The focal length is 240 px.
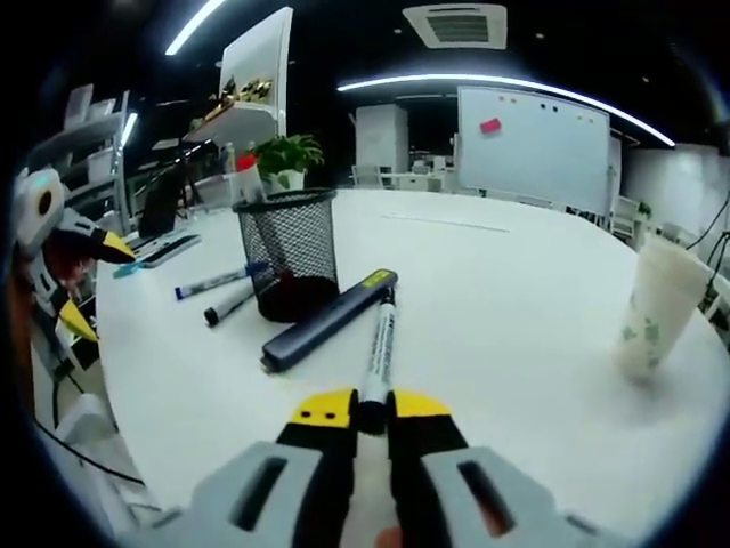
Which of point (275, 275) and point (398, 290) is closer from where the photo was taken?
point (275, 275)

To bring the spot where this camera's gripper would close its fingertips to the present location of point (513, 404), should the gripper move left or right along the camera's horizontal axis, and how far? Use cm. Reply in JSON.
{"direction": "right", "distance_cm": 6.8}

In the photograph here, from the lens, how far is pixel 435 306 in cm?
20.6

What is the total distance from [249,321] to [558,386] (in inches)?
9.67

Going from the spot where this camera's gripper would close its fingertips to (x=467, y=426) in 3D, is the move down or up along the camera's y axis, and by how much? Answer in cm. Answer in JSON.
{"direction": "down", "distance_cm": 2.4}

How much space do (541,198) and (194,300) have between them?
139.1 cm

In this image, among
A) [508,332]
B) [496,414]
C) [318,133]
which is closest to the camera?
[496,414]

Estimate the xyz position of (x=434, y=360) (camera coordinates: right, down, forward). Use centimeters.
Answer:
(3.8, 5.7, 14.8)

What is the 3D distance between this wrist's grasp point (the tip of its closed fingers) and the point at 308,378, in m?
0.054

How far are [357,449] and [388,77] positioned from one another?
4.657 m

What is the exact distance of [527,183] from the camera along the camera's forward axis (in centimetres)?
100.5

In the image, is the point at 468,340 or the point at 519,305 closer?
the point at 468,340

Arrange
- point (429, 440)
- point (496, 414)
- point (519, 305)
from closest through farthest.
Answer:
point (429, 440)
point (496, 414)
point (519, 305)

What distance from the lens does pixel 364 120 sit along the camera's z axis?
194.37 inches

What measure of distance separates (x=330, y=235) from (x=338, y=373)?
0.105 metres

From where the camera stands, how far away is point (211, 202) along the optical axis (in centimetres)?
103.4

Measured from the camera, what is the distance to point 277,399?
0.119 metres

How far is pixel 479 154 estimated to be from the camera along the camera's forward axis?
3.520 feet

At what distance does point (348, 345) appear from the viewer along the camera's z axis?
0.165 metres

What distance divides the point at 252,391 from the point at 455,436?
0.120m

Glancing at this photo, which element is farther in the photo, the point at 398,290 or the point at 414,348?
the point at 398,290

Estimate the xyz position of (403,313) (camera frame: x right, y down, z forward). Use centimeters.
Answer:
(2.3, 3.3, 19.9)

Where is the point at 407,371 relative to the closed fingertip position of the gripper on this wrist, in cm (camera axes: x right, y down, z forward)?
(0.9, 0.5, 1.3)

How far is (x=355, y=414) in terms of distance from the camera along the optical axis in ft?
0.283

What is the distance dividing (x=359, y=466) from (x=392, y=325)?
4.07 inches

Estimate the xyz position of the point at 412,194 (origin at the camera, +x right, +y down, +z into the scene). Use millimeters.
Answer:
(151, -327, 944)

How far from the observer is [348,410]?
0.082 meters
